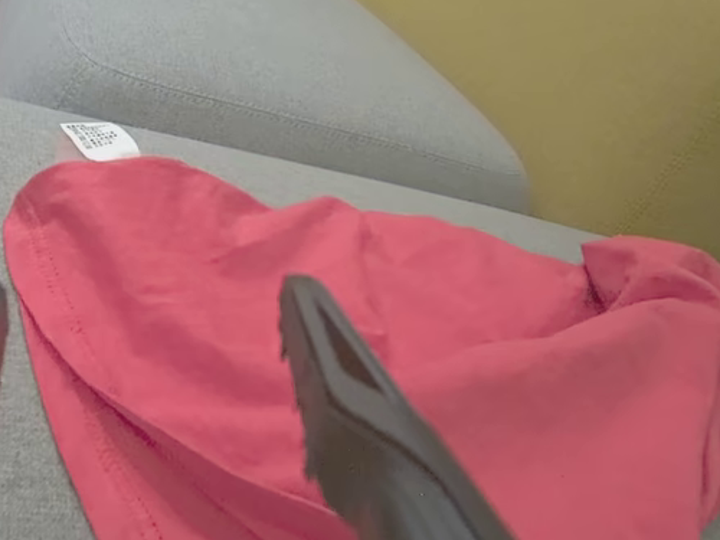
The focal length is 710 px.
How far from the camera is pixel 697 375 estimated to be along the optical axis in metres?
0.347

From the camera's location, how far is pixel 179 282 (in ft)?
0.817

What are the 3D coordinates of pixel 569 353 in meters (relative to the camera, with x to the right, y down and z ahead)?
(0.077, 0.032, 0.306)

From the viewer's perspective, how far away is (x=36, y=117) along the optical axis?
1.226ft

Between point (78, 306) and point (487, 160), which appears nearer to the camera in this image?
point (78, 306)

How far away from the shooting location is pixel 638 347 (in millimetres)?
338

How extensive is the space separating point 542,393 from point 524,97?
71.1 cm

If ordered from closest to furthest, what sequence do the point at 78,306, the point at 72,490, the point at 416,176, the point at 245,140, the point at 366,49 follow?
the point at 72,490, the point at 78,306, the point at 245,140, the point at 416,176, the point at 366,49

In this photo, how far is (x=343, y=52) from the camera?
80.5 centimetres

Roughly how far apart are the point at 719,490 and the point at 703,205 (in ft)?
1.837

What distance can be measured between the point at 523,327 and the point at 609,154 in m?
0.541

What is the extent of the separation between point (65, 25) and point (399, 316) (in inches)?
18.62

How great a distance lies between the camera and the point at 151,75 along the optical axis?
23.61 inches

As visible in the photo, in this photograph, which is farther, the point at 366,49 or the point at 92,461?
the point at 366,49

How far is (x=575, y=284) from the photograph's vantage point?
403mm

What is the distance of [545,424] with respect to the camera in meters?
0.292

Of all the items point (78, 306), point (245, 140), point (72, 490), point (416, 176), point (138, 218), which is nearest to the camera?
point (72, 490)

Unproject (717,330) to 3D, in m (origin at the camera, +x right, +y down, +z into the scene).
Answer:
(0.150, 0.026, 0.364)

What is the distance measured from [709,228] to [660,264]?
50.2 cm

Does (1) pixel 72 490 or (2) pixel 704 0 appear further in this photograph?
(2) pixel 704 0

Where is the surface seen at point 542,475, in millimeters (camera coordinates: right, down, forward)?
(61, 72, 278)

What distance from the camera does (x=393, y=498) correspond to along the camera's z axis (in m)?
0.075

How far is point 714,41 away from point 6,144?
70.0 cm
